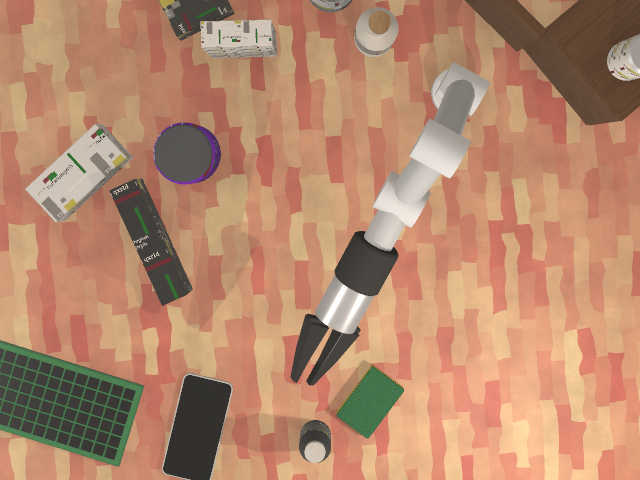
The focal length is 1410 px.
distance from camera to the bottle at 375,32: 191 cm
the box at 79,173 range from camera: 207 cm
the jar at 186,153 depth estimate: 201 cm
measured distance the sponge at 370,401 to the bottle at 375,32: 57 cm
